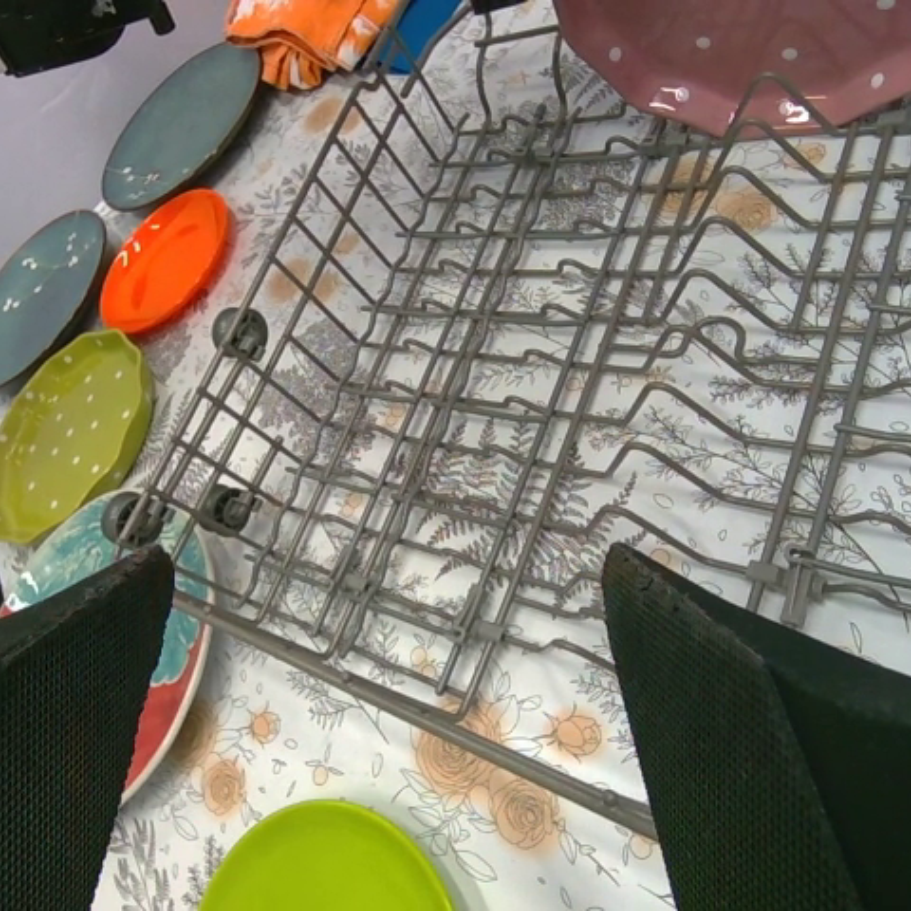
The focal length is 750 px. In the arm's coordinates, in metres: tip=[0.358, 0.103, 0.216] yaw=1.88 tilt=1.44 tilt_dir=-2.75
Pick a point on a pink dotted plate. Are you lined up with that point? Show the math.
Pink dotted plate: pixel (771, 57)
Spot straight below the gripper: (644, 737)
Gap right in the picture ≈ 0.125 m
Gap up in the picture ≈ 0.296 m
Picture right, in the arm's axes = (cos(yaw), sin(yaw)) = (cos(1.88), sin(1.88)) = (-0.304, 0.953)
Picture up, in the arm's axes = (-sin(yaw), cos(yaw)) = (-0.953, -0.304)
Move = gap right * picture right + gap up * picture up = 0.125 * (-0.304, 0.953) + 0.296 * (-0.953, -0.304) = (-0.320, 0.029) m
Goal = tip + move = (0.358, 0.103) + (-0.320, 0.029) = (0.038, 0.132) m
Length of the move = sqrt((-0.320)^2 + 0.029^2) = 0.321 m
Lined up (within 0.02 m)? 0.321 >= 0.02, so no
